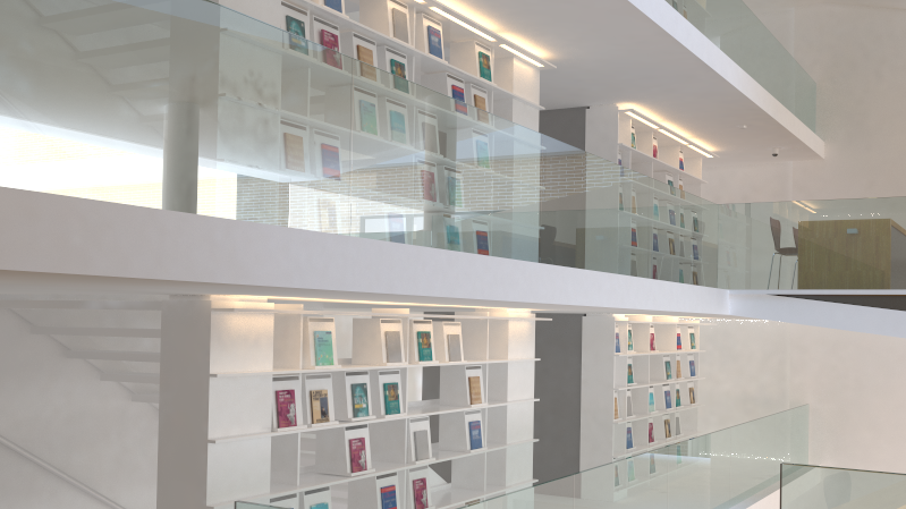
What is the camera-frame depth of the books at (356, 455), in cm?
611.1
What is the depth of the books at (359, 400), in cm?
612.8
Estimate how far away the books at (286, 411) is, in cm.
552.6
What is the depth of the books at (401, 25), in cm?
648.0
